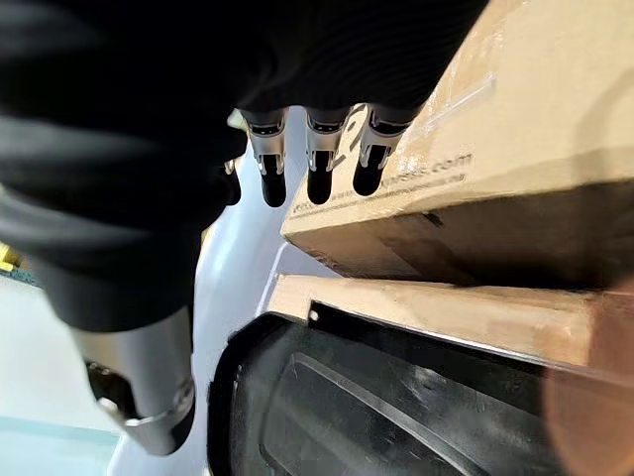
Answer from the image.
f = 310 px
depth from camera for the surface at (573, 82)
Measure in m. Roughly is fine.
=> 0.12
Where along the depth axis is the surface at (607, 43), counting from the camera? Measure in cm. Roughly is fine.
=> 11
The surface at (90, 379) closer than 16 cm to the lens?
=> Yes
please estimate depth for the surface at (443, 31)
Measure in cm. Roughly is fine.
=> 7
